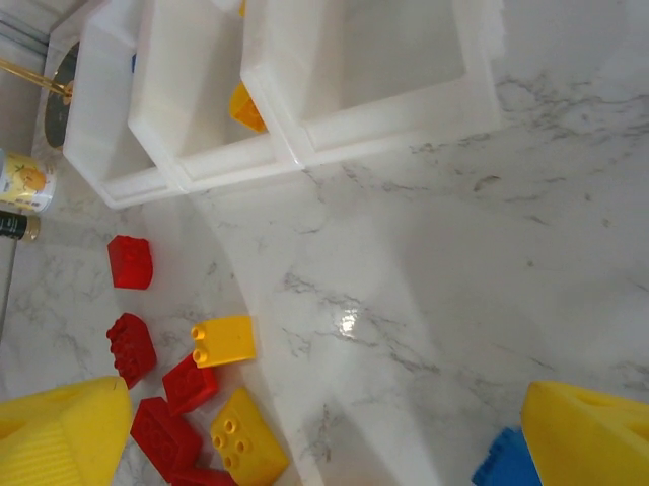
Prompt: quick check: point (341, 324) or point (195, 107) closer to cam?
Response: Point (341, 324)

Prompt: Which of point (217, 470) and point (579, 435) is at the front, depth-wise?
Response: Point (579, 435)

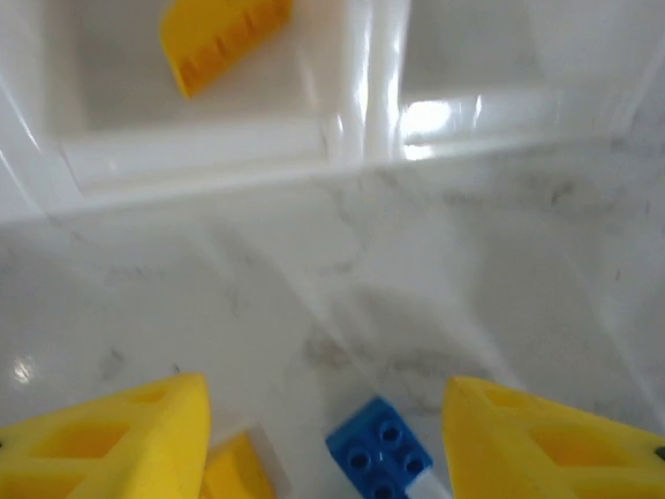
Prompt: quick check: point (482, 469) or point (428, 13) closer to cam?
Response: Point (482, 469)

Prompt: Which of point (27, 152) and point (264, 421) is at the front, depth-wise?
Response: Point (27, 152)

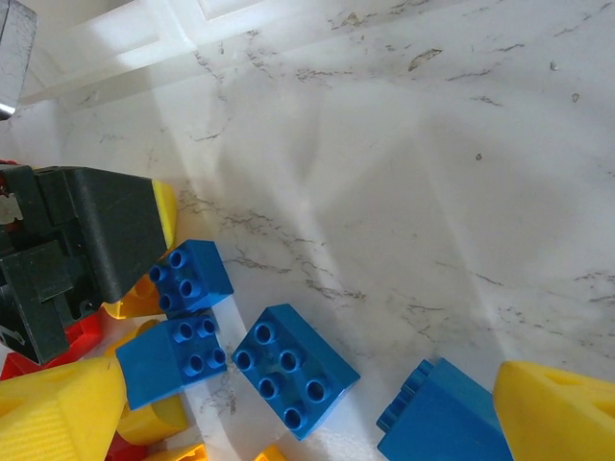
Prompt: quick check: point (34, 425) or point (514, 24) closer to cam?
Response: Point (34, 425)

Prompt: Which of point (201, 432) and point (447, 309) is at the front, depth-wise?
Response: Point (447, 309)

